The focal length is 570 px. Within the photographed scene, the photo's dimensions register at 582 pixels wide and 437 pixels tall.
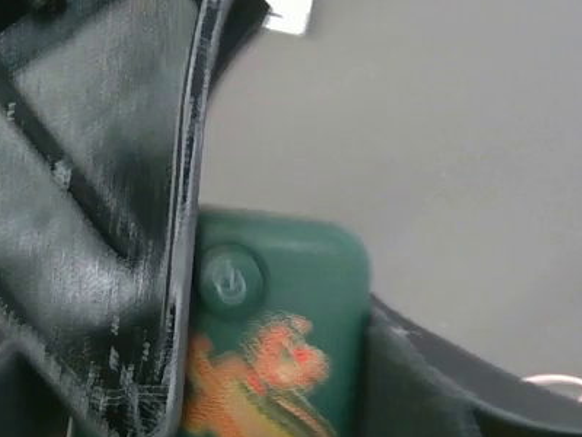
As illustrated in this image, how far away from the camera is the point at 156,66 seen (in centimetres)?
9.4

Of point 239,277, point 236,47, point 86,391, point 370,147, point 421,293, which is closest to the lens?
point 86,391

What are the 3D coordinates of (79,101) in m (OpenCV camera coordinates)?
(-0.035, -0.020, 0.091)

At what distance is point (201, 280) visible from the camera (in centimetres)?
10.1

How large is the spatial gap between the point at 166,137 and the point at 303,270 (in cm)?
3.5

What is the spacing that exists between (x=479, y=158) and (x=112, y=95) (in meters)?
0.430

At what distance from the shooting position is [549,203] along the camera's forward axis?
0.473 meters

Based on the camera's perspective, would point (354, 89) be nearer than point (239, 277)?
No

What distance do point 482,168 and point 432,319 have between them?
139mm

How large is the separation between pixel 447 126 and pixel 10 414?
468 millimetres

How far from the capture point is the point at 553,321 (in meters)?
0.429

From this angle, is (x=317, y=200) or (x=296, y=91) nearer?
(x=317, y=200)

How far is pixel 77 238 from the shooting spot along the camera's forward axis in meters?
0.092

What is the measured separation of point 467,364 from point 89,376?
0.194ft

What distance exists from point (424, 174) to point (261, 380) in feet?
1.255

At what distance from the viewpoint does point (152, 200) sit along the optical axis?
3.73 inches

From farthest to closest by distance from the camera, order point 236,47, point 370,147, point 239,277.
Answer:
point 370,147 → point 236,47 → point 239,277

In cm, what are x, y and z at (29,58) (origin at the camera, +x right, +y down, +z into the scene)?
(-4.3, -2.7, 9.0)

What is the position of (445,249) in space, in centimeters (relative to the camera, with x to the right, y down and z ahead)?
(11.4, 2.3, 44.0)

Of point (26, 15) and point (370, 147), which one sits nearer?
point (26, 15)

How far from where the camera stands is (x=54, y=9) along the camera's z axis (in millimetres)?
90

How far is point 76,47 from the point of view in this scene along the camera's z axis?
0.091 m

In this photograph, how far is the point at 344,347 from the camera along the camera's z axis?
0.328 ft
